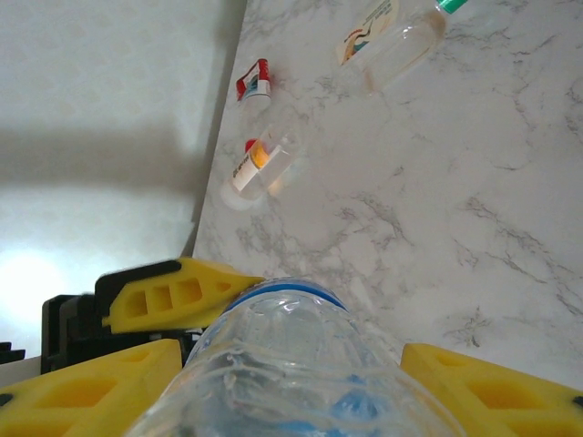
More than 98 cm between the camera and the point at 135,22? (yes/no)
No
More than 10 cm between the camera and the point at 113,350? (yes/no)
Yes
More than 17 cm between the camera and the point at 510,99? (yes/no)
Yes
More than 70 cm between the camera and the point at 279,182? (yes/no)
No
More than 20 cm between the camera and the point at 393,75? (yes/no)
Yes
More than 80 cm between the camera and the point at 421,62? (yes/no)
No
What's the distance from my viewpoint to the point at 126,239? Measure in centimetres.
76.0 cm
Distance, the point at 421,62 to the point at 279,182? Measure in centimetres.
25.6 cm
